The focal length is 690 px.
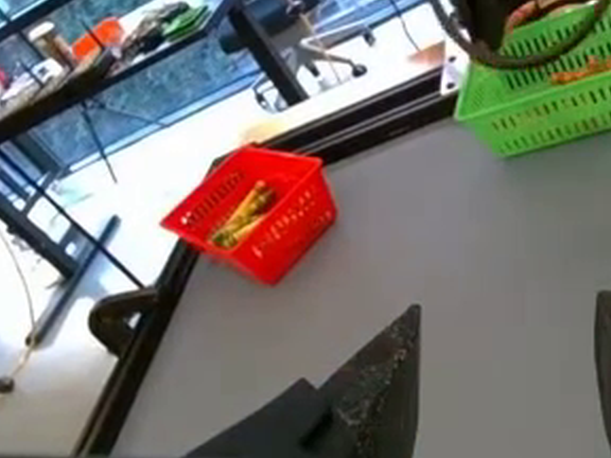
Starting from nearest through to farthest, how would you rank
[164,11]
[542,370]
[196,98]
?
[542,370] < [164,11] < [196,98]

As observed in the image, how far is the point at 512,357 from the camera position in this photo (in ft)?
1.278

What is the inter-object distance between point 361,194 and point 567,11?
238mm

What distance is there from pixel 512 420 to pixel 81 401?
2.196m

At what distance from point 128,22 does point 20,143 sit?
1764mm

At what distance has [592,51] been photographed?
1.716 ft

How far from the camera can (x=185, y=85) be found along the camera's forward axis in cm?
362.1

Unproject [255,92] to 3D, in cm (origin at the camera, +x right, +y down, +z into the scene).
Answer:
(-24.1, -70.4, 360.1)

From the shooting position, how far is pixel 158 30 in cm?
213.6

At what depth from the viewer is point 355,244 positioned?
569 mm

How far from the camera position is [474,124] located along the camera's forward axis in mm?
511

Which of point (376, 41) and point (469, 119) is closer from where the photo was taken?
point (469, 119)

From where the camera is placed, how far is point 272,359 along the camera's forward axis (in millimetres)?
521

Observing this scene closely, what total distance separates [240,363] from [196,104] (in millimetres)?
3258

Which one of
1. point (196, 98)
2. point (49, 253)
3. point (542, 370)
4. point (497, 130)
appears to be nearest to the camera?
point (542, 370)

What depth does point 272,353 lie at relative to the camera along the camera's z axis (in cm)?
52.8

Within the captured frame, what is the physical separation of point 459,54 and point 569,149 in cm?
22.5

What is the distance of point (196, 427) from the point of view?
0.515 m

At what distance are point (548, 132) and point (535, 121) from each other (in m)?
0.016

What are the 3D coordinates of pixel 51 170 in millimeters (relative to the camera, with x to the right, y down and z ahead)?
(-1300, -311, 3875)

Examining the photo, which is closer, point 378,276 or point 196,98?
point 378,276

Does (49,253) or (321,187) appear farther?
(49,253)

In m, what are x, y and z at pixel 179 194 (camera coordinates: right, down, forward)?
(-0.540, -0.158, 3.186)
